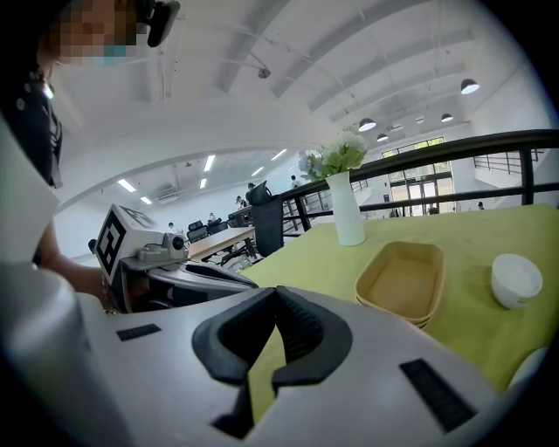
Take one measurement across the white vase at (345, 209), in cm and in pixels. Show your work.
Physical size ≈ 7.7 cm
Opposite edges: (334, 212), (358, 206)
Size in pixels = √((358 − 334)² + (212 − 206)²) = 25 px
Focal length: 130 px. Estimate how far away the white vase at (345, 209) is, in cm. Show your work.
Depth = focal length × physical size / size in pixels = 130 × 7.7 / 25 = 40.0 cm
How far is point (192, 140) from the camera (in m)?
1.78
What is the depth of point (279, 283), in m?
0.34
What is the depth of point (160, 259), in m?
0.11
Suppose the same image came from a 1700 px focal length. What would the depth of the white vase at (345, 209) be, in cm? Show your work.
Depth = focal length × physical size / size in pixels = 1700 × 7.7 / 25 = 523.6 cm
